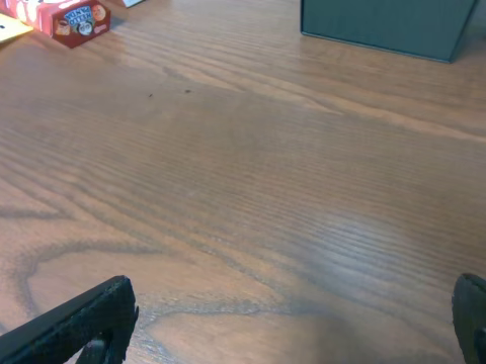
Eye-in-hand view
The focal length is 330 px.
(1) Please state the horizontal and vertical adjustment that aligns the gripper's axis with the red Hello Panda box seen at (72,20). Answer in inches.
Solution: Move 10.1 in left and 3.3 in up.
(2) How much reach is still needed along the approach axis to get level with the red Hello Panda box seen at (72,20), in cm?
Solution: Approx. 35.3 cm.
